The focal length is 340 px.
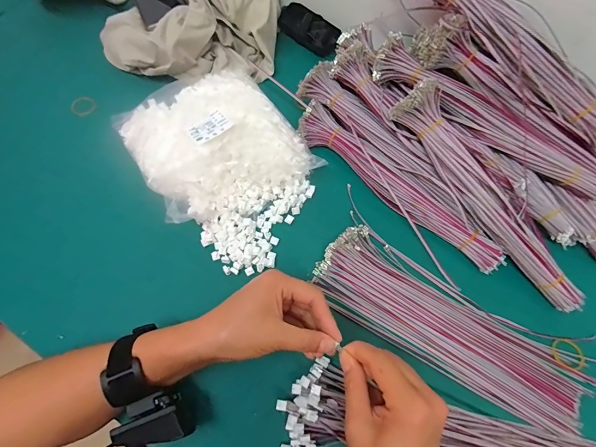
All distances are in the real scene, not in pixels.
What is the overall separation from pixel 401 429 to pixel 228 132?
34.3 cm

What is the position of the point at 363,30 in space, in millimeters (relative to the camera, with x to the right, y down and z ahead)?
(87, -256, 444)

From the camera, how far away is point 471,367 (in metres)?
0.359

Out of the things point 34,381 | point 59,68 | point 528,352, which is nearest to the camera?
point 34,381

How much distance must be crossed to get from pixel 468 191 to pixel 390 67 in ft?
0.555

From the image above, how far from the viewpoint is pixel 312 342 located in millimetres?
291

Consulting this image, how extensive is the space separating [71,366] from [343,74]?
419 millimetres

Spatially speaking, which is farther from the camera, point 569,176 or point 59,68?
point 59,68

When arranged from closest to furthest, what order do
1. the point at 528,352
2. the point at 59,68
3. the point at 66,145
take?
the point at 528,352
the point at 59,68
the point at 66,145

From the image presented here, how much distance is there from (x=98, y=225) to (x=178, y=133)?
68.1cm

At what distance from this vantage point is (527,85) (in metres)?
0.373

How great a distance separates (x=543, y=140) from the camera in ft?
1.262

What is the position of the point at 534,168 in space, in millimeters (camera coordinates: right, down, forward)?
(277, -64, 393)

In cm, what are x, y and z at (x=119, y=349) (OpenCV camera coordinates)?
(-15.5, 10.9, 29.6)

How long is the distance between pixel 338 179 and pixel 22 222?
2.603 feet

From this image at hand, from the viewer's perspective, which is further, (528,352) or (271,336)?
(528,352)

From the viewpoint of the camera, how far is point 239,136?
1.370 feet

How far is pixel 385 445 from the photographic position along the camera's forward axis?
23.7 cm

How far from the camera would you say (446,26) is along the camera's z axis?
0.361 m

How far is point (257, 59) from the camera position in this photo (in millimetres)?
517

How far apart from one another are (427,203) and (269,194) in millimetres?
190

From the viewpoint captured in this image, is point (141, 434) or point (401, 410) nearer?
point (401, 410)

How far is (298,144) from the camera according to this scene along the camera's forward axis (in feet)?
1.408
